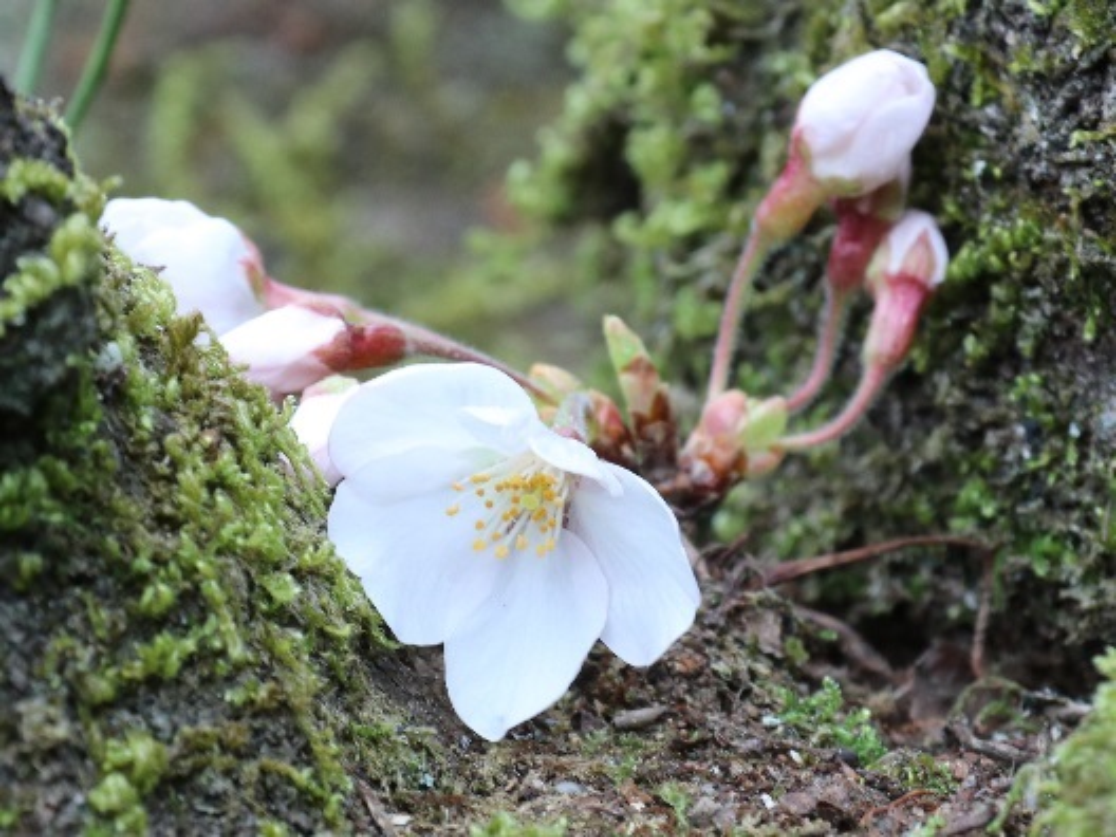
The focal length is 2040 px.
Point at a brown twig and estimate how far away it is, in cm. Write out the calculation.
Position in the image: (893, 546)
Opposite edges: (761, 571), (990, 592)
Size in pixels = √((990 - 761)² + (592 - 571)²) = 230 px
Physical size ≈ 2.2 cm
Distance = focal length × physical size / size in pixels = 2040 × 2.2 / 230 = 19.5 cm
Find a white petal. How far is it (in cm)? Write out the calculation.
Position in the image: (527, 639)
Opposite edges: (468, 723), (588, 552)
Size in pixels = √((588 - 468)² + (723 - 552)²) = 209 px
Physical size ≈ 1.7 cm
Distance = focal length × physical size / size in pixels = 2040 × 1.7 / 209 = 16.6 cm
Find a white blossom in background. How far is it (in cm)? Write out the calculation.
Position in the image: (499, 537)
Opposite edges: (347, 402), (647, 664)
Size in pixels = √((647 - 347)² + (664 - 402)²) = 398 px
Physical size ≈ 3.2 cm
Distance = focal length × physical size / size in pixels = 2040 × 3.2 / 398 = 16.4 cm
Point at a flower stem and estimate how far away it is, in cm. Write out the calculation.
Position in the image: (411, 330)
Opposite edges: (263, 282), (556, 402)
Size in pixels = √((556 - 263)² + (402 - 282)²) = 317 px
Physical size ≈ 3.0 cm
Distance = focal length × physical size / size in pixels = 2040 × 3.0 / 317 = 19.3 cm
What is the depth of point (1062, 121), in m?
0.184
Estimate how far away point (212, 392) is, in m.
0.160
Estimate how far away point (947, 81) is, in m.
0.197
